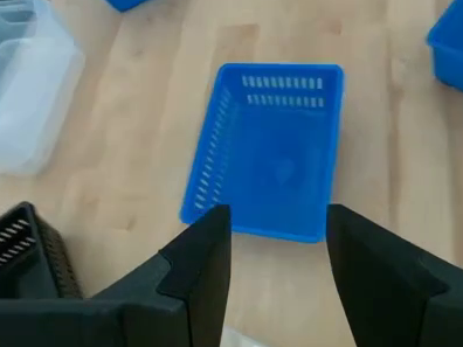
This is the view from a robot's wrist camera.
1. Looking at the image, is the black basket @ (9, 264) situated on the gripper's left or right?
I'd say left.
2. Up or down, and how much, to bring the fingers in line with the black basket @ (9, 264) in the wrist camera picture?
You need 17.2 centimeters down.
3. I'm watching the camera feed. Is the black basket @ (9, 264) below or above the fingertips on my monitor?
In the camera image, the black basket @ (9, 264) is below the fingertips.
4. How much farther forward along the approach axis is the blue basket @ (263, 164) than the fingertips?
23.8 centimeters in the pointing direction.
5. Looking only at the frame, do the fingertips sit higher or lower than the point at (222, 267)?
In the frame, the fingertips appear higher than the point at (222, 267).
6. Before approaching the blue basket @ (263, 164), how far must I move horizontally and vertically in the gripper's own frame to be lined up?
It's 0.6 centimeters right and 7.4 centimeters down.
